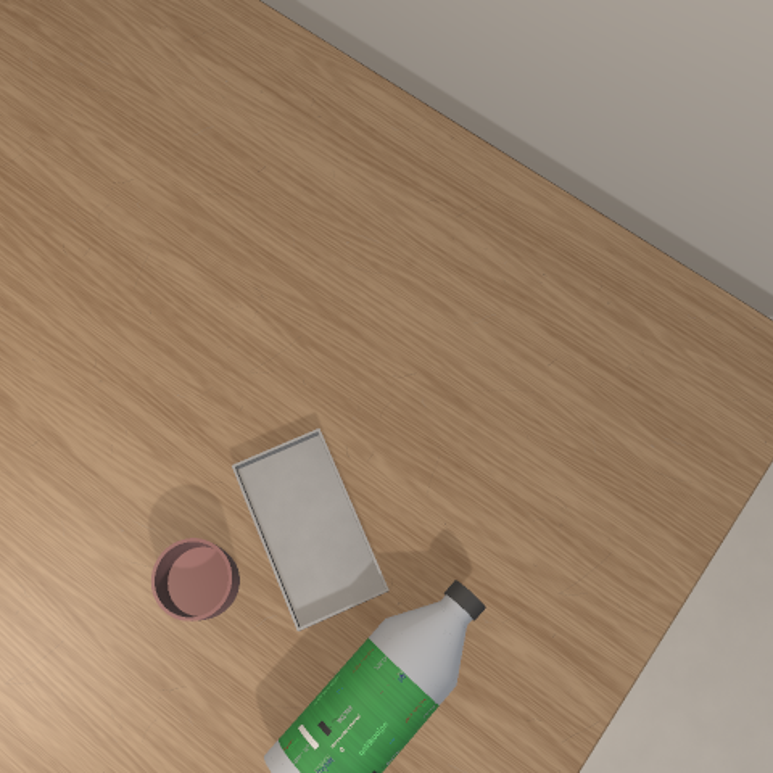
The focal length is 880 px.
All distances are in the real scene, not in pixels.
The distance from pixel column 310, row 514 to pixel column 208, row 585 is 9.6 cm.
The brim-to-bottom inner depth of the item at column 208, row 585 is 3.9 cm.
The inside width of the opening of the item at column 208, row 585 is 5.5 cm.
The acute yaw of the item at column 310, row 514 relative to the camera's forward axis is 26°.
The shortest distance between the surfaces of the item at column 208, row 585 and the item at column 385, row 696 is 9.4 cm.
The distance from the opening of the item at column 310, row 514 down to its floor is 1.5 cm.
